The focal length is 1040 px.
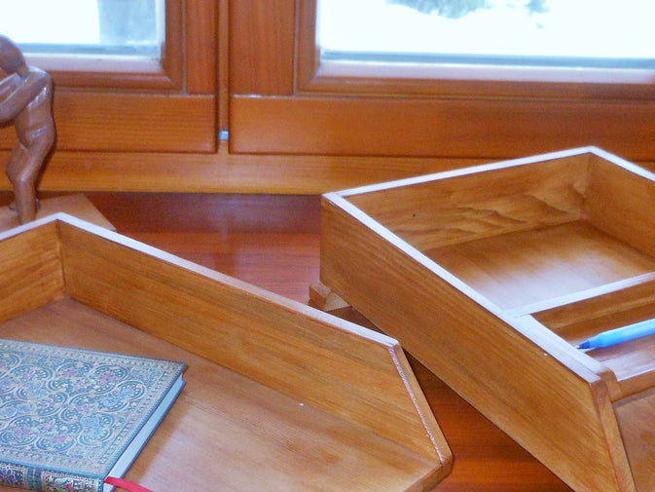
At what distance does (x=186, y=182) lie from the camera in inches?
45.3

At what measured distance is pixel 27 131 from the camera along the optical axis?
968 millimetres

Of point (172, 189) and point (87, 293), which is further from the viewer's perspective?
point (172, 189)

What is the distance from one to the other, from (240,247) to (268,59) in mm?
212

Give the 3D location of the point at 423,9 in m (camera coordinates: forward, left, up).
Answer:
(1.14, -0.10, 0.25)

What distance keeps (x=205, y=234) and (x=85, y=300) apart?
24 centimetres

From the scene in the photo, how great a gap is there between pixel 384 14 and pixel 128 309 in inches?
19.4

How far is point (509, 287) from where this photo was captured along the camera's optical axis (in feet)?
2.87

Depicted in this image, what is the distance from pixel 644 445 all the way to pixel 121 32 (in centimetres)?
71

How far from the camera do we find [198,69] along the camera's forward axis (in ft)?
3.62

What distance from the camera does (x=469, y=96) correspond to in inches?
45.0

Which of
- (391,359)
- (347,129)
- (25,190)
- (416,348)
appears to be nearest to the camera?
(391,359)

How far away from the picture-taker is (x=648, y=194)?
3.06ft

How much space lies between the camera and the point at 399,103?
1.14m

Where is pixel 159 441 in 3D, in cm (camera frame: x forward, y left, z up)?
(67, 11, -13)

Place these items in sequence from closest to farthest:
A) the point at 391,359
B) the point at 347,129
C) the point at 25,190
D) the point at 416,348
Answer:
the point at 391,359
the point at 416,348
the point at 25,190
the point at 347,129

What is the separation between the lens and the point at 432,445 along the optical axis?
641 millimetres

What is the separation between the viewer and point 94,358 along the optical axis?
0.73 meters

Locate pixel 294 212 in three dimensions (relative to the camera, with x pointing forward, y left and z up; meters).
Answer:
(1.12, 0.04, 0.03)

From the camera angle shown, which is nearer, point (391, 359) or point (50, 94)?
point (391, 359)

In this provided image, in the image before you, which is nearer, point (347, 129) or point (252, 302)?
point (252, 302)

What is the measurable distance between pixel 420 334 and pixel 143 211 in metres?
0.42

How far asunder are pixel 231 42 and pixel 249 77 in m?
0.04
